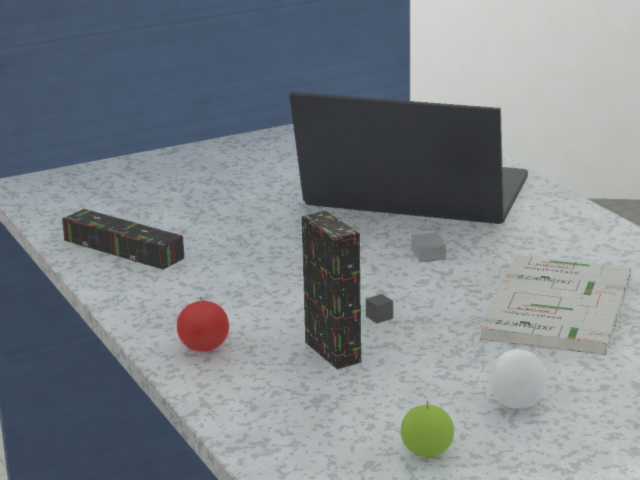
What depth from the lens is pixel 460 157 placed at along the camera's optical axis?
87.56 inches

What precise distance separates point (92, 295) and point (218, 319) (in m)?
0.270

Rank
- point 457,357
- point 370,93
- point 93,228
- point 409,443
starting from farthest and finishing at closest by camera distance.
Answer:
point 370,93 > point 93,228 > point 457,357 > point 409,443

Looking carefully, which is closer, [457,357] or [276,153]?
[457,357]

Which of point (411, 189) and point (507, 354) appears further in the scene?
point (411, 189)

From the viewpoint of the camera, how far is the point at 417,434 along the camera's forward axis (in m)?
1.638

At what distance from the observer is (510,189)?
2.380 meters

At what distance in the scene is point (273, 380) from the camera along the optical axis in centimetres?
183.9

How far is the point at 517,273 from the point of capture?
2071 millimetres

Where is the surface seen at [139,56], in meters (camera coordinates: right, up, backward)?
(-0.312, 0.317, -2.552)

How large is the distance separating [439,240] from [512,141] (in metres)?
2.671

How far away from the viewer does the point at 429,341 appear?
1925 mm

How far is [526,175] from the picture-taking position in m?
2.443

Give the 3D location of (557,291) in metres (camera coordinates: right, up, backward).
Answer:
(0.324, -0.070, -2.014)

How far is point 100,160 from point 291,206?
0.411 meters

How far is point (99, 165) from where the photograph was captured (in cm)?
256.0

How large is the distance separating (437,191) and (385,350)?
440mm
